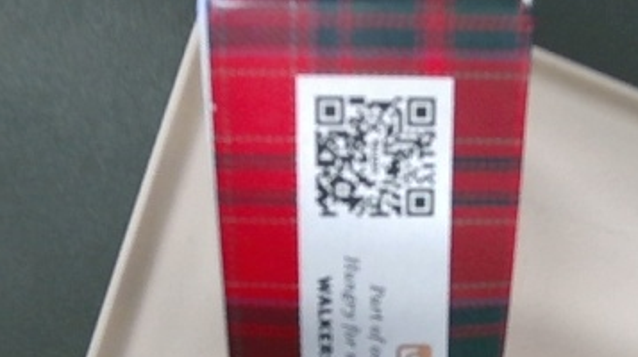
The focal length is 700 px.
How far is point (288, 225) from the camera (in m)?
0.079
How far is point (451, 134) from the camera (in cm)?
7.6
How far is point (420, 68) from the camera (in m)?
0.074
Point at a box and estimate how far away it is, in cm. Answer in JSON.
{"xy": [361, 306], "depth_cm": 8.2}
